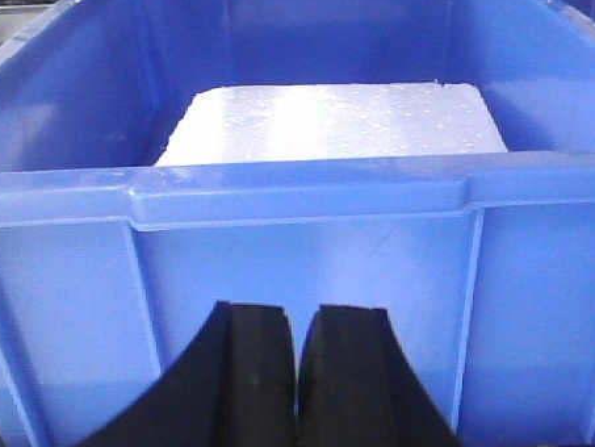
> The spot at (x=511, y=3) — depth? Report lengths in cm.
48.4 centimeters
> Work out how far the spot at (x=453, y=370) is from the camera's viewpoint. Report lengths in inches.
11.9 inches
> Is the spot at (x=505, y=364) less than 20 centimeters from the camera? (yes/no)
no
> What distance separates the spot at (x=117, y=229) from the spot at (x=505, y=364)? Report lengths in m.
0.186 meters
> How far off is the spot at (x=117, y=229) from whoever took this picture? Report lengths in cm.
25.7 centimeters
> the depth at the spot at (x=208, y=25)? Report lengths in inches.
26.1 inches
